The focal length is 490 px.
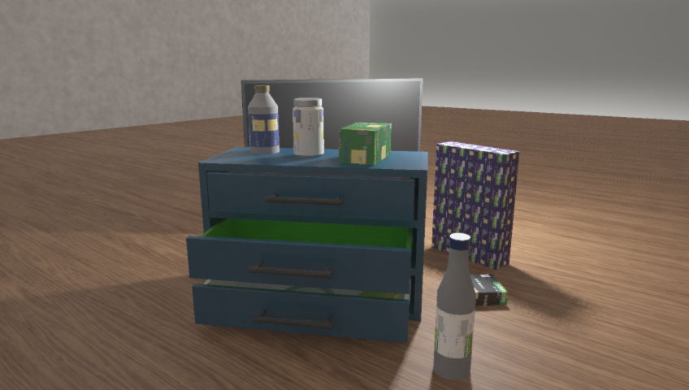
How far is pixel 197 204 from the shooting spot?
5.763 feet

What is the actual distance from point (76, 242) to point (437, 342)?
1.094 m

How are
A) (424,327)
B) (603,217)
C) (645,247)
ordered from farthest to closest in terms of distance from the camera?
(603,217) > (645,247) > (424,327)

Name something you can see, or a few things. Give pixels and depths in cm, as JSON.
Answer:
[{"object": "jar", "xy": [308, 127], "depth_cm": 96.9}, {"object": "box", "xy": [364, 143], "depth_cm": 90.8}]

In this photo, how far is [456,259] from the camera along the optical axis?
736mm

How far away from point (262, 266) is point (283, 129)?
0.630 metres

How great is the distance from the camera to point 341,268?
2.708ft

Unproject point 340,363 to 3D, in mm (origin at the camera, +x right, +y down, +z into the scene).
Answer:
(-7, 283, 815)

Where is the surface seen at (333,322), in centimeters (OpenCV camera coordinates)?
(-1.9, 22.5, 86.0)

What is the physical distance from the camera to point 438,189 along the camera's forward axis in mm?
1284

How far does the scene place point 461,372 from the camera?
0.769 m

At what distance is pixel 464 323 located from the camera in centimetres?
74.6

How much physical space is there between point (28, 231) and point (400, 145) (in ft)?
3.824

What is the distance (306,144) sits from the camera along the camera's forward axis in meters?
0.977

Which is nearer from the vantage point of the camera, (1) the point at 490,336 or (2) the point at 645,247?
(1) the point at 490,336

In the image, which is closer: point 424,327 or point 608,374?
point 608,374

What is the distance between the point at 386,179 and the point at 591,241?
2.674 feet

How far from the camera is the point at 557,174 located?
223.2 centimetres
